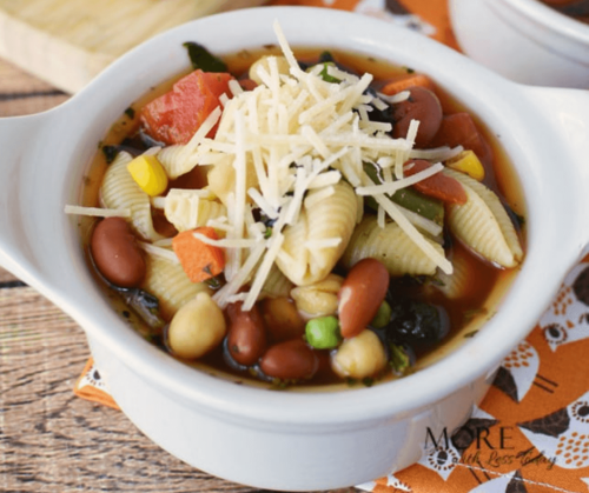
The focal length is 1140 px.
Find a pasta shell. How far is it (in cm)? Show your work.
Pixel: (315, 232)
Endpoints: (290, 279), (351, 187)
Size in pixels = √((351 − 290)² + (279 − 187)²) = 110 px
Physical size ≈ 2.2 cm
Depth = focal length × physical size / size in pixels = 1140 × 2.2 / 110 = 22.8 cm
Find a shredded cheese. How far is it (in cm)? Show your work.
Pixel: (97, 212)
Endpoints: (64, 210), (130, 214)
Size in pixels = √((130 − 64)² + (214 − 210)²) = 66 px
Physical size ≈ 1.4 cm
Depth = focal length × physical size / size in pixels = 1140 × 1.4 / 66 = 24.2 cm
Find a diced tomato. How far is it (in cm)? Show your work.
Pixel: (185, 107)
Endpoints: (149, 134), (230, 74)
Size in pixels = √((230 − 149)² + (134 − 74)²) = 101 px
Physical size ≈ 2.3 cm
Depth = focal length × physical size / size in pixels = 1140 × 2.3 / 101 = 26.0 cm
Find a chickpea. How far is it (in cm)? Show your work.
Pixel: (197, 327)
Endpoints: (178, 355), (213, 301)
Size in pixels = √((213 − 178)² + (355 − 301)²) = 64 px
Physical size ≈ 1.3 cm
Depth = focal length × physical size / size in pixels = 1140 × 1.3 / 64 = 23.2 cm
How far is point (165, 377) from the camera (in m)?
0.22
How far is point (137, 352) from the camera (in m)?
0.22
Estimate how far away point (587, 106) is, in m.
0.25
